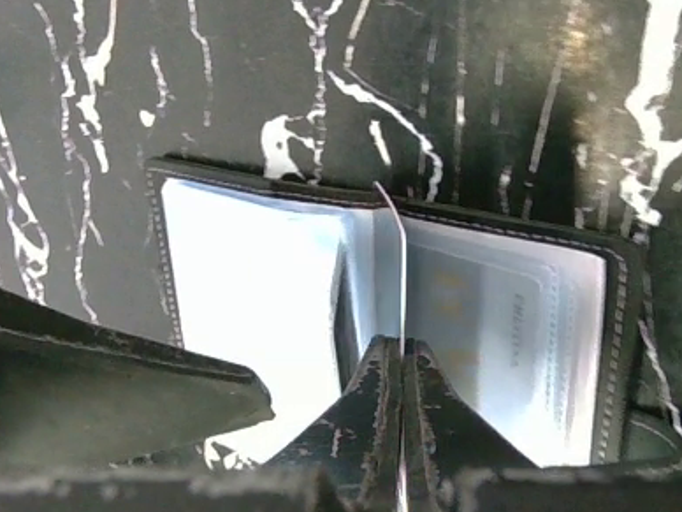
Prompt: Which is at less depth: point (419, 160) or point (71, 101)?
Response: Should be point (419, 160).

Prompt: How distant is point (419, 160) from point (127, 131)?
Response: My estimate is 11 centimeters.

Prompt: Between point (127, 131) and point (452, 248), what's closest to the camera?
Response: Point (452, 248), by the look of it.

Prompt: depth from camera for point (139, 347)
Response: 15 centimeters.

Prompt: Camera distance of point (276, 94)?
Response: 19 centimeters, roughly.

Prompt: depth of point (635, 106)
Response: 13 centimeters from the camera.

